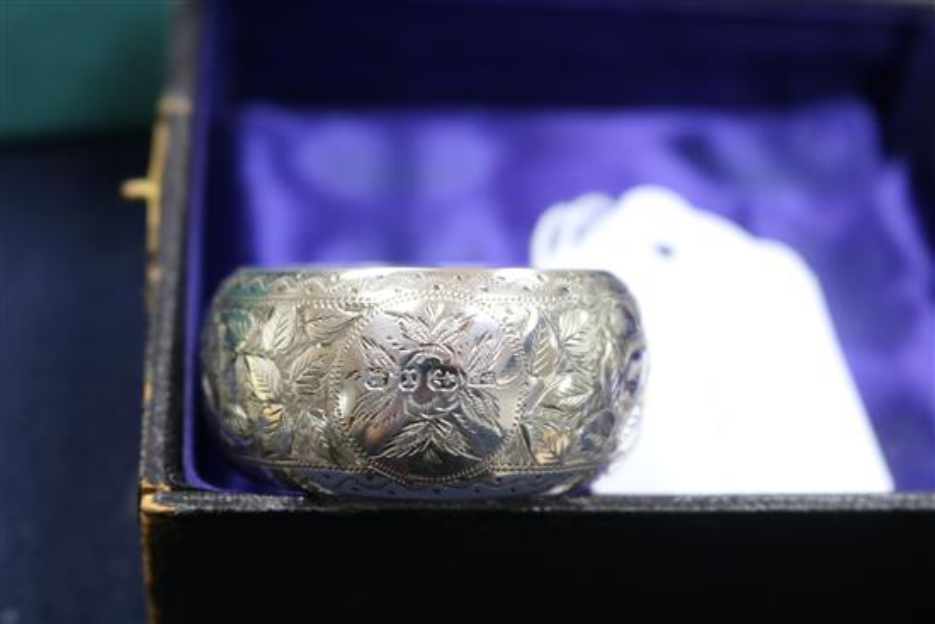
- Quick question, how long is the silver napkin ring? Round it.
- 5 centimetres
